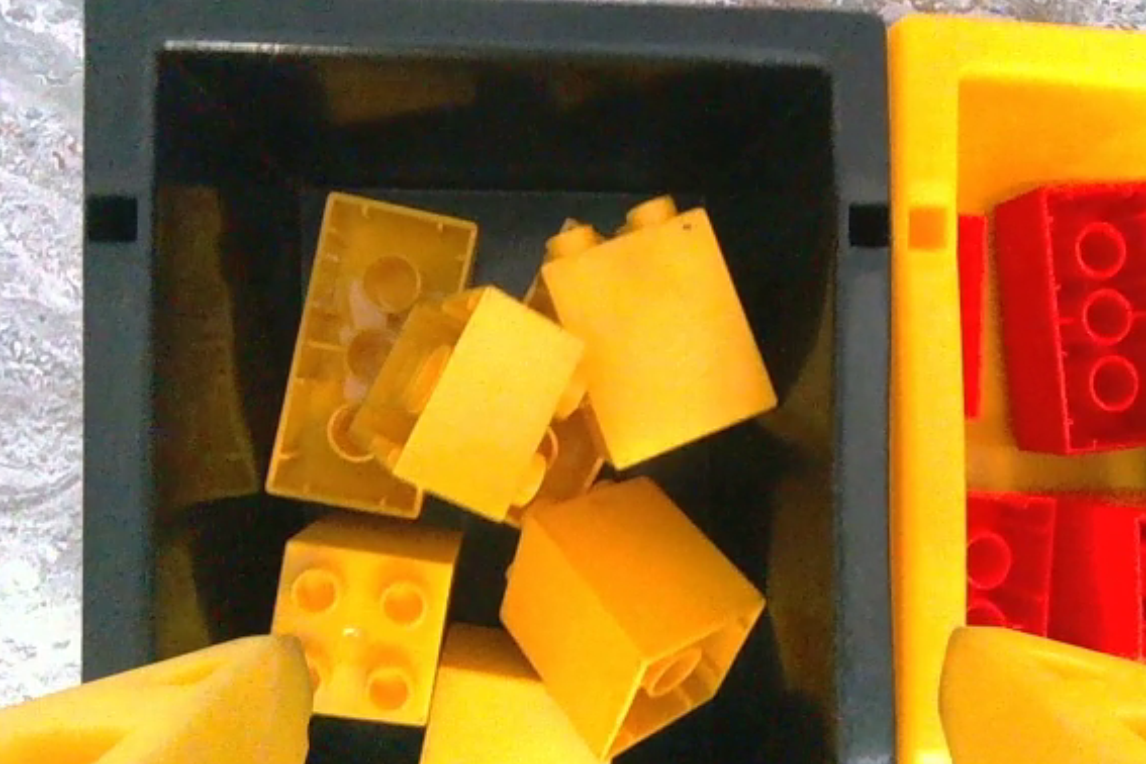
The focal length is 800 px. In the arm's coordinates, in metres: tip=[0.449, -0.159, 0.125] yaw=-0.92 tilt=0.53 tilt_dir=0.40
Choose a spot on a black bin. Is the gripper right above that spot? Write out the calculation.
Black bin: at (516, 116)
Where the gripper would land: (580, 588)
Gap right in the picture ≈ -0.012 m
Gap up in the picture ≈ 0.086 m
Picture right, in the arm's axes = (cos(yaw), sin(yaw)) = (cos(-0.92), sin(-0.92)) = (0.606, -0.796)
Picture up, in the arm's axes = (-sin(yaw), cos(yaw)) = (0.796, 0.606)
Move = gap right * picture right + gap up * picture up = -0.012 * (0.606, -0.796) + 0.086 * (0.796, 0.606) = (0.061, 0.062) m
Target = tip + move = (0.449, -0.159) + (0.061, 0.062) = (0.510, -0.097) m
Distance to move = sqrt(0.061^2 + 0.062^2) = 0.087 m
Lined up (within 0.02 m)? 0.087 >= 0.02, so no
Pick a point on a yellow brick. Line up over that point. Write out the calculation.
Yellow brick: at (364, 589)
Where the gripper would land: (580, 588)
Gap right in the picture ≈ -0.041 m
Gap up in the picture ≈ -0.001 m
Picture right, in the arm's axes = (cos(yaw), sin(yaw)) = (cos(-0.92), sin(-0.92)) = (0.606, -0.796)
Picture up, in the arm's axes = (-sin(yaw), cos(yaw)) = (0.796, 0.606)
Move = gap right * picture right + gap up * picture up = -0.041 * (0.606, -0.796) + (-0.001) * (0.796, 0.606) = (-0.026, 0.032) m
Target = tip + move = (0.449, -0.159) + (-0.026, 0.032) = (0.423, -0.127) m
Distance to move = sqrt((-0.026)^2 + 0.032^2) = 0.041 m
Already lined up (within 0.02 m)? 0.041 >= 0.02, so no
